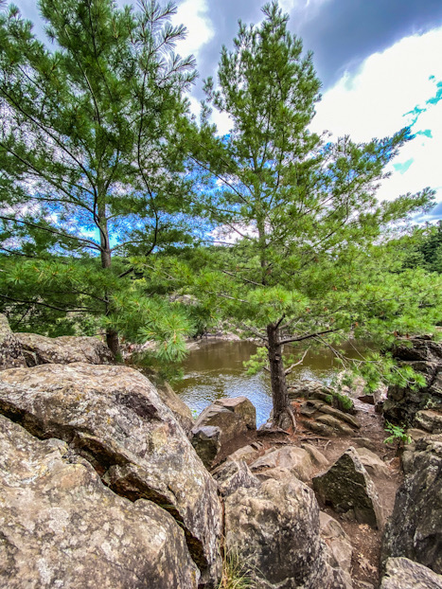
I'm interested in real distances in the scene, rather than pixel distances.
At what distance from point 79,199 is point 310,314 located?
4529 millimetres

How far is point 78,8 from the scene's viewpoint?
2.67 metres

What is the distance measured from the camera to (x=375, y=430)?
588 centimetres

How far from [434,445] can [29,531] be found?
3.53 m

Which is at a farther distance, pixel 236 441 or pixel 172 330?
pixel 236 441

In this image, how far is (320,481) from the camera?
10.9 feet

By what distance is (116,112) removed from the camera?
312 centimetres

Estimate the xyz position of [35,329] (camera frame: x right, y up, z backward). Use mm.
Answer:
(-3782, -704, -4691)

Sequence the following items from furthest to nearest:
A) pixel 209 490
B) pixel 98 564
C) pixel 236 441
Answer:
1. pixel 236 441
2. pixel 209 490
3. pixel 98 564

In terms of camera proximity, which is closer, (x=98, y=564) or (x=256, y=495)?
(x=98, y=564)

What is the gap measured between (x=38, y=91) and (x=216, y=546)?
5.27 m

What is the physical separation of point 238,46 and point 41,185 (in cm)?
458

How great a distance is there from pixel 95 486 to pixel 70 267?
7.35 feet

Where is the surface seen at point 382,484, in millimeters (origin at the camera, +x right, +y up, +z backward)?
(2613, -3063, -3715)

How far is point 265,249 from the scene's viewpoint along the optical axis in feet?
14.1

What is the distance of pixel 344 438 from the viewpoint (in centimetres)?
550

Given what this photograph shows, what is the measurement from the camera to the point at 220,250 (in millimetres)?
5402

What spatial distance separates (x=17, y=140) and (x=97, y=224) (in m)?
1.49

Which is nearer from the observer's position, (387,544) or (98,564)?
(98,564)

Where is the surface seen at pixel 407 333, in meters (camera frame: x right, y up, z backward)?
(3.23, -0.68, -3.98)

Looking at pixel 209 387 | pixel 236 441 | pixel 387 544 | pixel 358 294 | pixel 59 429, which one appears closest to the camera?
pixel 59 429

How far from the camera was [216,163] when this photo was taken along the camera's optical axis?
4691mm

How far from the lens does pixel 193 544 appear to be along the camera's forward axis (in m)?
1.54
